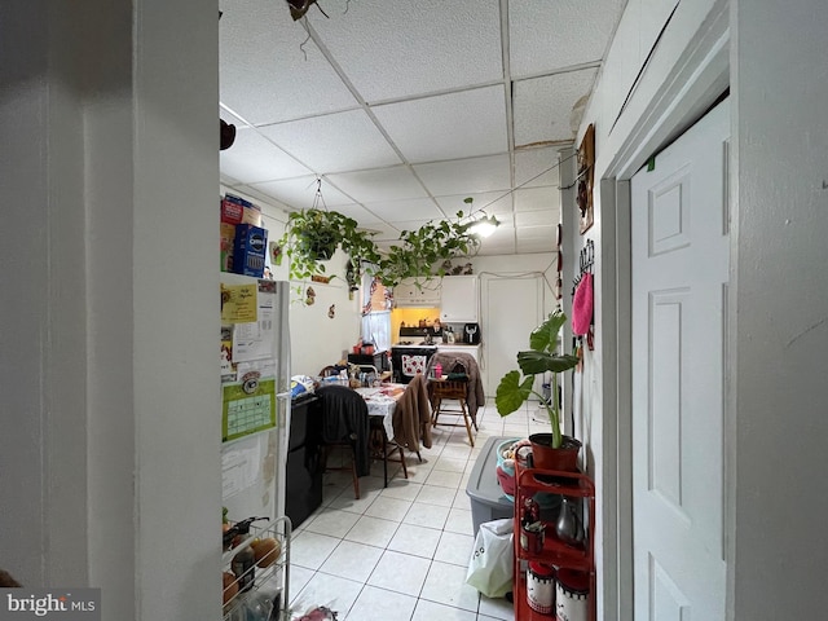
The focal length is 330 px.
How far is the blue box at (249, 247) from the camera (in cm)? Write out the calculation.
Endpoints: (251, 225), (247, 276)
Actual size ≈ 18.6 cm
Size in the image = √((251 − 247)² + (276 − 225)²) = 51 px
Distance = focal length × actual size / size in the image = 330 × 18.6 / 51 = 120.4 cm
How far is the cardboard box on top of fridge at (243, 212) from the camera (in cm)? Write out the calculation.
Endpoints: (220, 210), (260, 210)
Actual size ≈ 14.0 cm
Size in the image = 260 − 220 = 40 px
Distance = focal length × actual size / size in the image = 330 × 14.0 / 40 = 115.5 cm
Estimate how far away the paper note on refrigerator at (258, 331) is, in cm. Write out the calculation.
Endpoints: (262, 279), (262, 360)
Actual size ≈ 32.0 cm
Size in the image = 360 − 279 = 81 px
Distance = focal length × actual size / size in the image = 330 × 32.0 / 81 = 130.4 cm
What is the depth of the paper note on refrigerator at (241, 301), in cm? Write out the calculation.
Endpoints: (239, 283), (239, 323)
Actual size ≈ 13.6 cm
Size in the image = 323 − 283 = 40 px
Distance = focal length × actual size / size in the image = 330 × 13.6 / 40 = 112.2 cm
